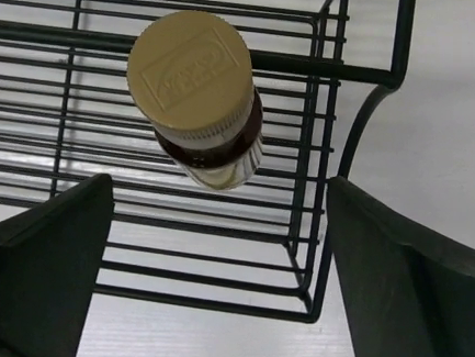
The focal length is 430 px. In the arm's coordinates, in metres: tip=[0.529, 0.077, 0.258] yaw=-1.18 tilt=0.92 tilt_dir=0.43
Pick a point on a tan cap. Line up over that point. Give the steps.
Tan cap: at (192, 77)
Going straight down, the gripper lands at: (220, 182)
Error right in the image ≈ 0.000 m
Error up in the image ≈ 0.028 m
Image right, in the arm's axes = (cos(yaw), sin(yaw)) = (cos(-1.18), sin(-1.18)) = (0.381, -0.925)
Image up, in the arm's axes = (-sin(yaw), cos(yaw)) = (0.925, 0.381)
Move = error right × image right + error up × image up = 0.000 × (0.381, -0.925) + 0.028 × (0.925, 0.381) = (0.026, 0.011) m
New position = tip + move = (0.529, 0.077) + (0.026, 0.011) = (0.555, 0.088) m
Length of the move = √(0.026² + 0.011²) = 0.028 m
Lined up before moving (within 0.02 m)? 0.028 ≥ 0.02, so no
